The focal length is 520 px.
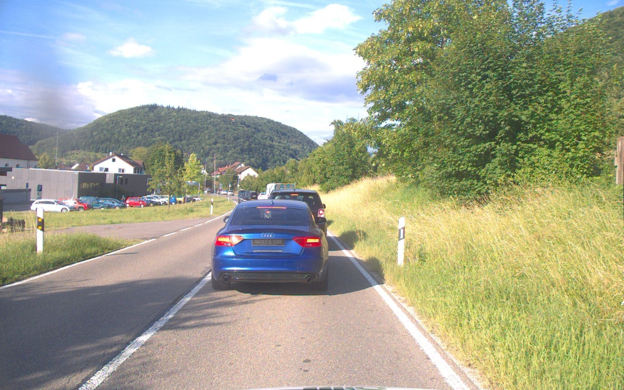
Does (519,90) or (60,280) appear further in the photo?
(519,90)

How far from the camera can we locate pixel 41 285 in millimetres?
8496

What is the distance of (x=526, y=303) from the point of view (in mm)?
6715

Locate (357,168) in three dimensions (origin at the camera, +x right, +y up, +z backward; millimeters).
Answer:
(4891, 2687, -64114)

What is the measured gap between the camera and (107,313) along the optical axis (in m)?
6.62

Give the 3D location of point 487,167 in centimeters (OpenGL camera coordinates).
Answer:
(587, 79, -1803)

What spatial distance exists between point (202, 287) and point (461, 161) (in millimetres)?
12529

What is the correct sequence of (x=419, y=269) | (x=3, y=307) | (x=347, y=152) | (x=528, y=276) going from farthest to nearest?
1. (x=347, y=152)
2. (x=419, y=269)
3. (x=528, y=276)
4. (x=3, y=307)

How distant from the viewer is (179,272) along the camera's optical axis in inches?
389

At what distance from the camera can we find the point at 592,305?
628cm

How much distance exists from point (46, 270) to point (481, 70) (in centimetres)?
1421

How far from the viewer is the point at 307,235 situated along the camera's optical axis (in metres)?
7.60

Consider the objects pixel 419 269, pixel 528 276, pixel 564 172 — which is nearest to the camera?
pixel 528 276

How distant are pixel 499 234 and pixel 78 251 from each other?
9.01m

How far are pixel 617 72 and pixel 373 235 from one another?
9.71m

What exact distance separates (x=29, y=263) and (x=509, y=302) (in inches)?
333

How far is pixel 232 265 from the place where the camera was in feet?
24.4

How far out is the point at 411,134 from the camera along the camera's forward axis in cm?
2494

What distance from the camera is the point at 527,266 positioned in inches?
306

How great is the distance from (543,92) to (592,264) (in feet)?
37.1

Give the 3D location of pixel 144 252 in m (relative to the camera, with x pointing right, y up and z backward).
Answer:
(-4.37, -1.45, -13.25)

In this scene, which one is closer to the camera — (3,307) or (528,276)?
(3,307)

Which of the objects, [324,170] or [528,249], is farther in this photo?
[324,170]
